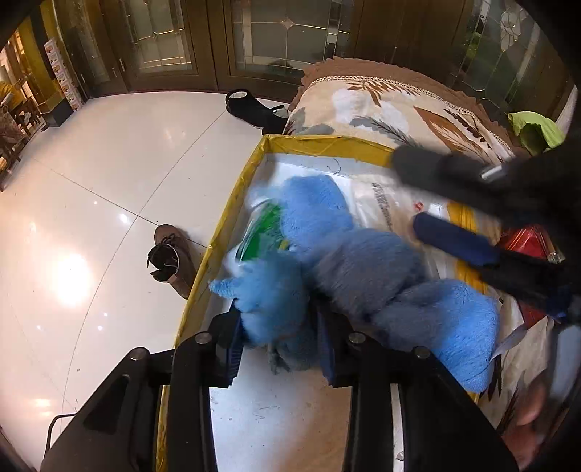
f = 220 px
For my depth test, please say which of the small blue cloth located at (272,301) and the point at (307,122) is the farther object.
The point at (307,122) is the more distant one.
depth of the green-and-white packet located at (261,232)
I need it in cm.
Roughly 13.2 centimeters from the viewpoint.
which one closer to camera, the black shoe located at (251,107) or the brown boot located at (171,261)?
It looks like the brown boot is nearer.
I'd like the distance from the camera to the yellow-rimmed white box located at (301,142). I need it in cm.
Around 17.0 centimeters.
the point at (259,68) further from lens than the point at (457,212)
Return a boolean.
true
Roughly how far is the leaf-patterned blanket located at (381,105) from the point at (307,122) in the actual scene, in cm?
The distance is about 12.0 centimeters.
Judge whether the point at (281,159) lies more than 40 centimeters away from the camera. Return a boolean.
false
